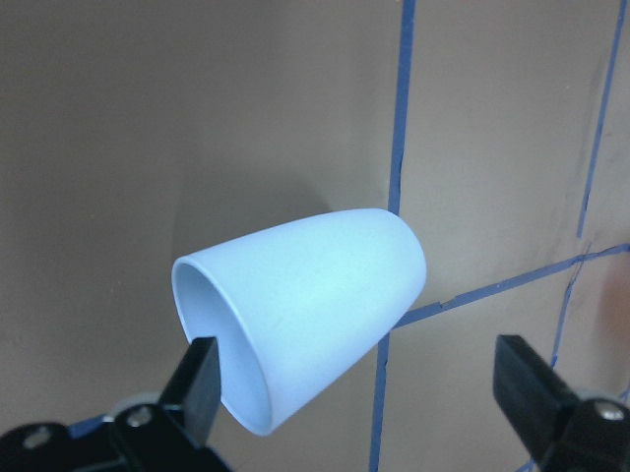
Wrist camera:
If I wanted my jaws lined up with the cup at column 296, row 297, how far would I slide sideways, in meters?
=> left by 0.022 meters
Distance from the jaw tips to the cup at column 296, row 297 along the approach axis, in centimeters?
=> ~1.5 centimeters
